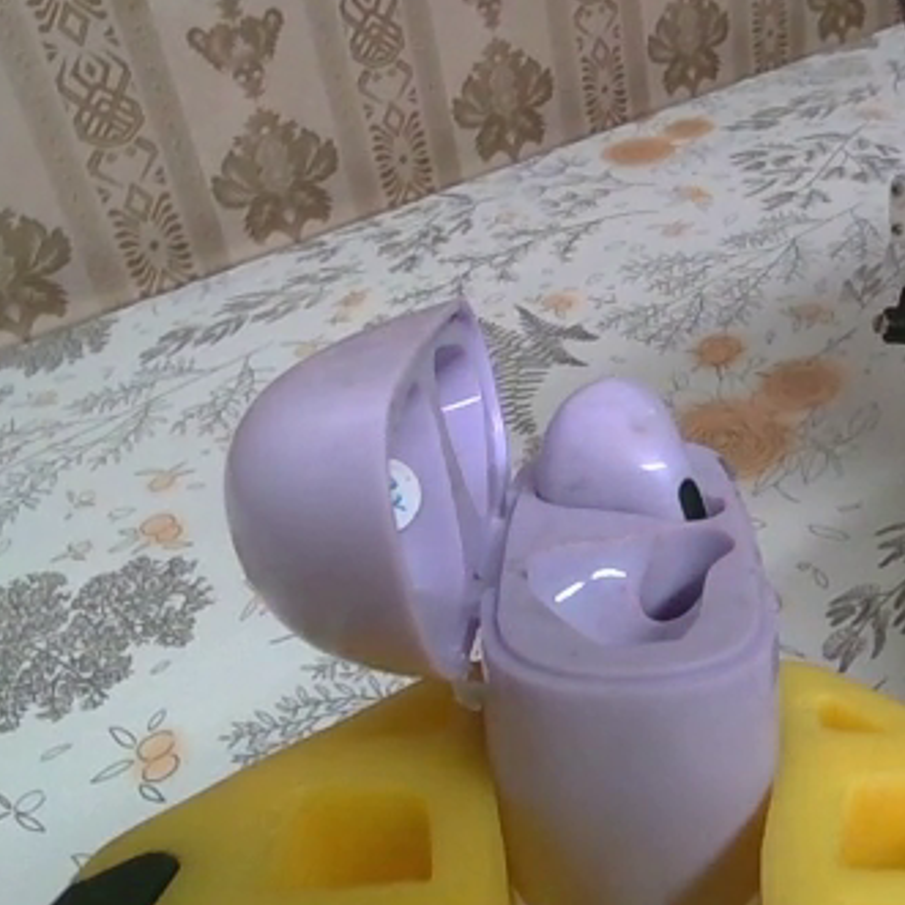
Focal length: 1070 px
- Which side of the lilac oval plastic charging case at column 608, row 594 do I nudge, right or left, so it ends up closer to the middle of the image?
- right
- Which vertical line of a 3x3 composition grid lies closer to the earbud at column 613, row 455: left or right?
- right
